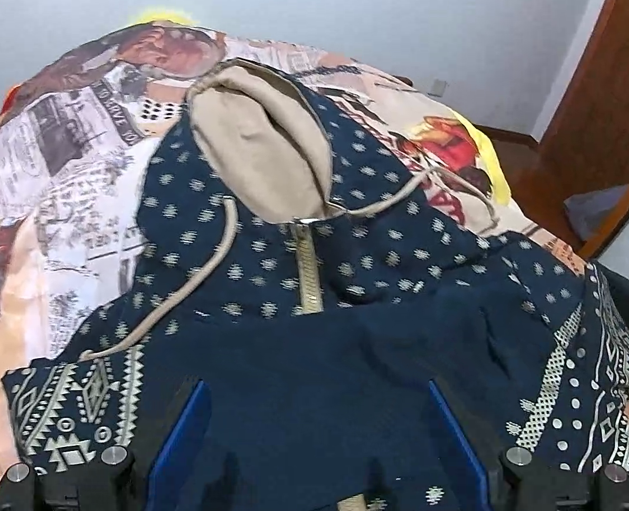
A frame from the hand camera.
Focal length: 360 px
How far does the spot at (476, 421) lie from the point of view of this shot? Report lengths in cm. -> approx. 8.2 centimeters
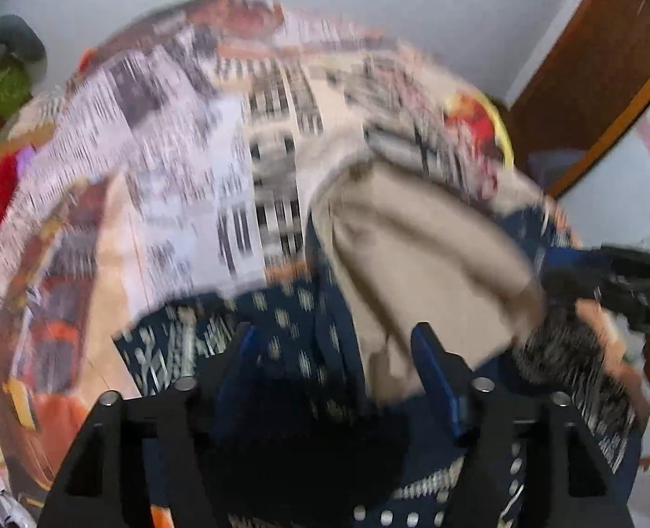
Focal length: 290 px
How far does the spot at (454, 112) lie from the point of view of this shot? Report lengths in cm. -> approx. 37.9 centimeters
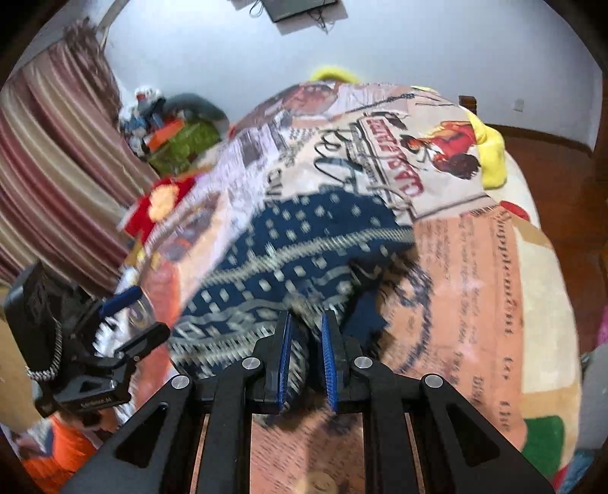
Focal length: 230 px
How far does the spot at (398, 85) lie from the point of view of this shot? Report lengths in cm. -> approx. 52.8 centimeters
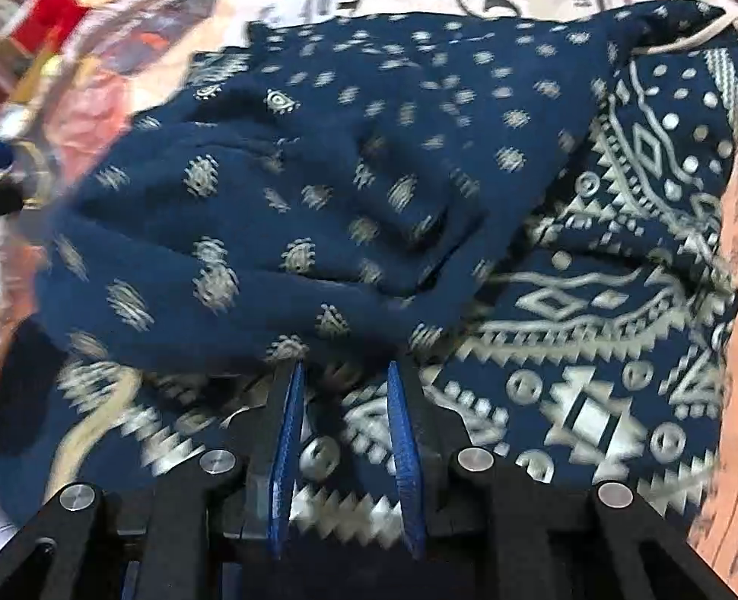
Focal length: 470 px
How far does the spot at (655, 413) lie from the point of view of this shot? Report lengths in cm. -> approx. 13.1 centimeters
